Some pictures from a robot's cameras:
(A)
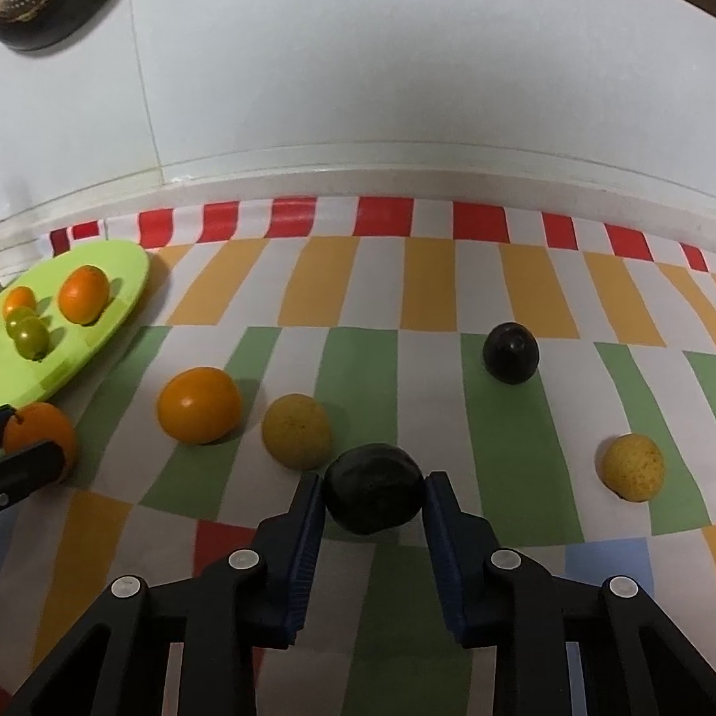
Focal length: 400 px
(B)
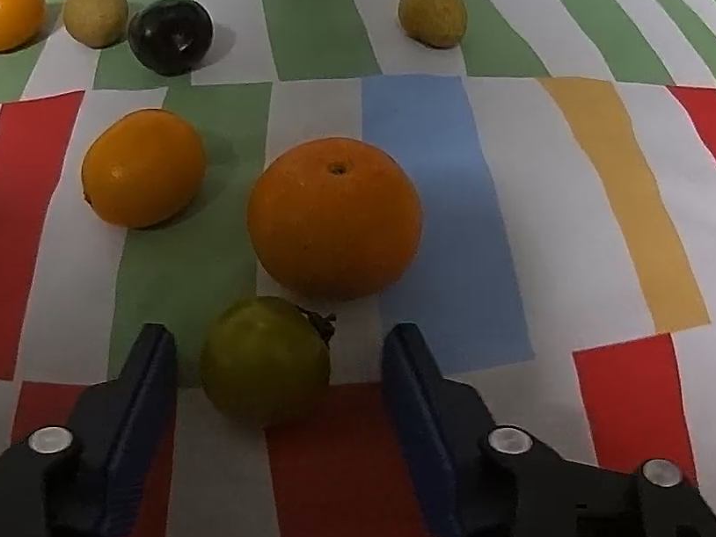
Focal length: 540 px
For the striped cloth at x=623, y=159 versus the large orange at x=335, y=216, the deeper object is the striped cloth.
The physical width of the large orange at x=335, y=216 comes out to 1.6 in.
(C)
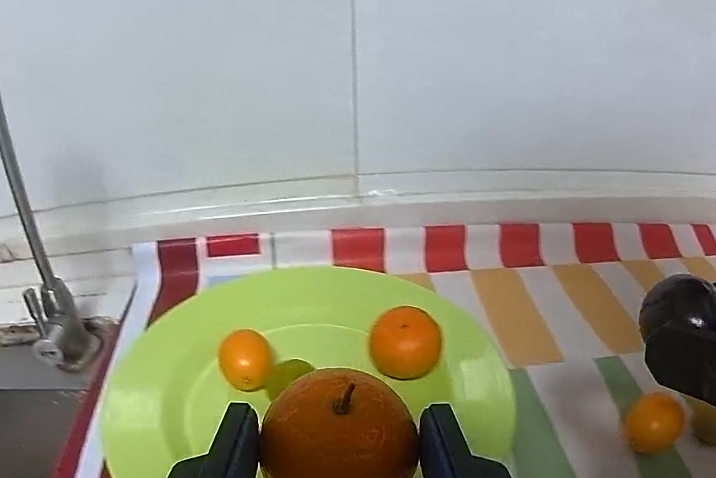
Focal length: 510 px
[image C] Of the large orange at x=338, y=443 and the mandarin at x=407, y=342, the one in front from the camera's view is the large orange.
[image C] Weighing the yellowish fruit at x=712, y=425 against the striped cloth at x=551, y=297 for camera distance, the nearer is the yellowish fruit.
